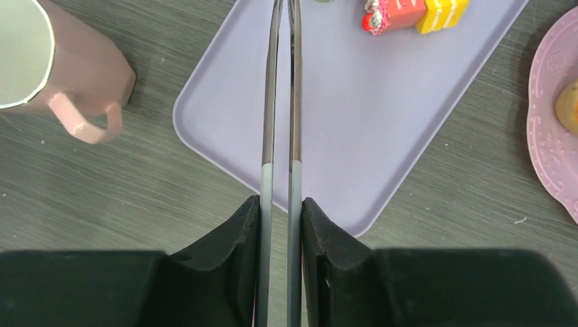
Operator: Would the pink handle near (89, 133) take up more of the picture if it were relocated to the tweezers near (294, 226)'s position?
Robot: yes
Operator: If the pink handle near (89, 133) and the tweezers near (294, 226) traded places, would the tweezers near (294, 226) end up to the right or left of the pink handle near (89, 133)?
Robot: left
Operator: Suppose the photo fades out column by column, beginning on the left. Is the pink handle near (89, 133) gone before the middle of the picture?
Robot: yes
Operator: If they were matching objects, which would take up fewer pixels in this wrist-camera shot, the tweezers near (294, 226) or the pink handle near (89, 133)?
Robot: the pink handle
Operator: Left or right: which direction should I push the lilac tray near (386, 82) to widen its gap from the photo's centre line?
Robot: right
